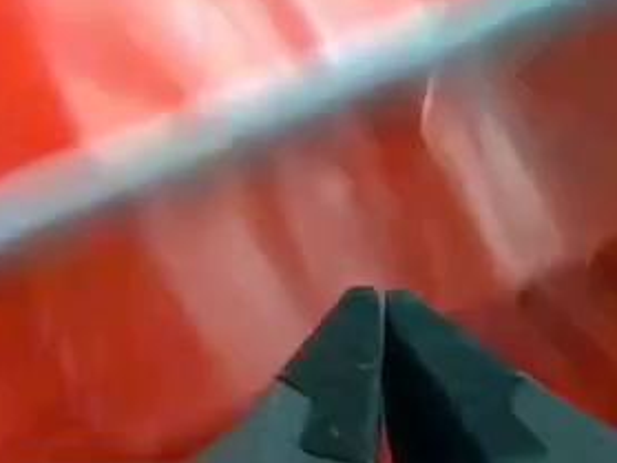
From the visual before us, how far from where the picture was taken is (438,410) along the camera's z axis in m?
0.075

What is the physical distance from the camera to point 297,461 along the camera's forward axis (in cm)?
6.0

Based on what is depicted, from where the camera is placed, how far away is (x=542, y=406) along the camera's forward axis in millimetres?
70

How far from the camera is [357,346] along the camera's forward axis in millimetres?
85
